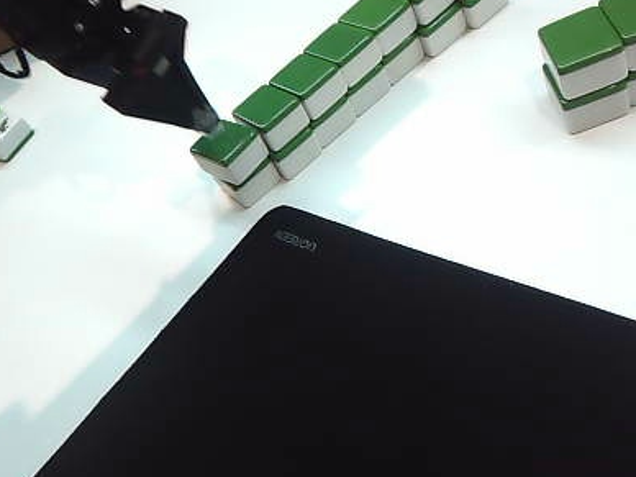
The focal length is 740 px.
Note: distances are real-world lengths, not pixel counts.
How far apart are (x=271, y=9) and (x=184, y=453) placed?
0.449 m

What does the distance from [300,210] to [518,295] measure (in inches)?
6.29

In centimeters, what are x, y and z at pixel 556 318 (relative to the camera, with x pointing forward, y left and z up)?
(35.0, -10.8, -3.7)

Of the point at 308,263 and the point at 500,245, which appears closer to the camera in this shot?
the point at 500,245

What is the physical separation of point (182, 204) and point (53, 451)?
201 millimetres

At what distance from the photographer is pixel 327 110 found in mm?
505

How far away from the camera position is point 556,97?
45.3 centimetres

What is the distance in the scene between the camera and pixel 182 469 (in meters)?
0.373

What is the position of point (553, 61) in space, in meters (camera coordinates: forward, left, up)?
(0.409, -0.122, 0.092)

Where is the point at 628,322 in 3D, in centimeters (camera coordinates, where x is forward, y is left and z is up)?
(33.5, -13.4, -3.7)

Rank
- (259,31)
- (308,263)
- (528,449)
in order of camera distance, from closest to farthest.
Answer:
1. (528,449)
2. (308,263)
3. (259,31)

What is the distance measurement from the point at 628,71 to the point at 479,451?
8.56 inches

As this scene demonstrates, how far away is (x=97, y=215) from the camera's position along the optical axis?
581 mm

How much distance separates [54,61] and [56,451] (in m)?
0.223

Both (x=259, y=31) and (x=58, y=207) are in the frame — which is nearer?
(x=58, y=207)

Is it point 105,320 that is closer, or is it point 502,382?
point 502,382

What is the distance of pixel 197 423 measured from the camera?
39.0 centimetres

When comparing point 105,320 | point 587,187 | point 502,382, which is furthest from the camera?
point 105,320

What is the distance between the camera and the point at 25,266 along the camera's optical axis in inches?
22.62

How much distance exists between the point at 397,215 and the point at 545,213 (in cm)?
8.3

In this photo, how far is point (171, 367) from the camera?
426 mm

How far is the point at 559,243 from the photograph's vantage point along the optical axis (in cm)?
38.3

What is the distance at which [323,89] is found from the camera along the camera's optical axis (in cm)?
49.5
